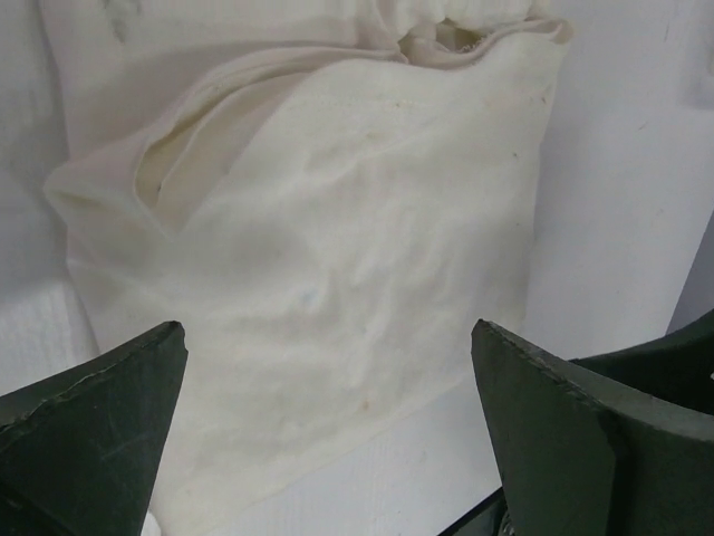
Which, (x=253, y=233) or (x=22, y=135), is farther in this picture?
(x=253, y=233)

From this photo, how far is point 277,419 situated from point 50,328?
0.122m

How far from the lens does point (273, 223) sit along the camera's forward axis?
0.212 meters

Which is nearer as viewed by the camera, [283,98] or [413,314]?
[283,98]

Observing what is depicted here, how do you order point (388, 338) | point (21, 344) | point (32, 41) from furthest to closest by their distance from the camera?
point (388, 338)
point (21, 344)
point (32, 41)

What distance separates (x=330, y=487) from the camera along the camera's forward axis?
314mm

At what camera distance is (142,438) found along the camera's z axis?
11.2 cm

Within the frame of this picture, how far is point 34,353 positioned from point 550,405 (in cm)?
16.9

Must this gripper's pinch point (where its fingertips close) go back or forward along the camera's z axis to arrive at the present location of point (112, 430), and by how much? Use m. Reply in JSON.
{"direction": "back", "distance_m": 0.052}

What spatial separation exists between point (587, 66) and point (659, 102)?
0.132 metres

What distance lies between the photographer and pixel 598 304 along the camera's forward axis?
0.492 metres

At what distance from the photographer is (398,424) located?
338 millimetres

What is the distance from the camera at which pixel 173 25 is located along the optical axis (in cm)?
15.9

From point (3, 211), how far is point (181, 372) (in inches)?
3.00

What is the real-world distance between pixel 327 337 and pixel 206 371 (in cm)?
6.7

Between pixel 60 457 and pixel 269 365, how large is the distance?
16.0 cm

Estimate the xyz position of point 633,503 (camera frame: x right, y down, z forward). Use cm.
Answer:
(4.0, 3.4, 7.2)

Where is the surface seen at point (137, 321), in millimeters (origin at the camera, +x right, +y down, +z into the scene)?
(-87, 20, 187)

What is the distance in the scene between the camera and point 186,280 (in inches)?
7.65

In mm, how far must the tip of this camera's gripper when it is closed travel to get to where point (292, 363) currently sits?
106

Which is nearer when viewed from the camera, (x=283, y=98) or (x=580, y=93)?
(x=283, y=98)

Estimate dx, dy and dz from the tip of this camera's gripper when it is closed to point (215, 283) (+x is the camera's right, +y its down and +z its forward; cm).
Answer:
(-5.0, -1.1, 5.5)

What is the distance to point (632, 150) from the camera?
415 millimetres

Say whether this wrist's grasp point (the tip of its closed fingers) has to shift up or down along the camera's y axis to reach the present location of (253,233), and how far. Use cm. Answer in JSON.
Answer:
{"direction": "up", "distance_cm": 3.2}

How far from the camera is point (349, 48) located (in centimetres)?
19.2

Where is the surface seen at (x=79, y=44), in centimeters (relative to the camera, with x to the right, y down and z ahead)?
(-8.5, -6.8, 14.3)

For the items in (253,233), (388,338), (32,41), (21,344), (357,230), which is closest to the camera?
(32,41)
